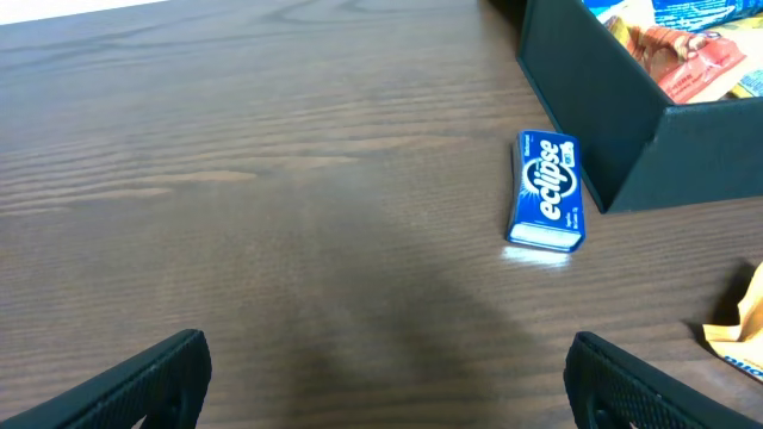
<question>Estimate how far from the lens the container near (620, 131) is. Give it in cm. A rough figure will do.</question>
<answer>The container near (620, 131) sits about 21 cm away.</answer>
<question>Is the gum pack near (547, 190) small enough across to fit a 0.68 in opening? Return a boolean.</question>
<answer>false</answer>
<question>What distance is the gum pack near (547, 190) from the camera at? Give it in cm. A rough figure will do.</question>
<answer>22 cm or so.</answer>
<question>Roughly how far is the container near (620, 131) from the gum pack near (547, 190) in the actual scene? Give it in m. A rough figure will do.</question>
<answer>Close to 0.05 m.</answer>
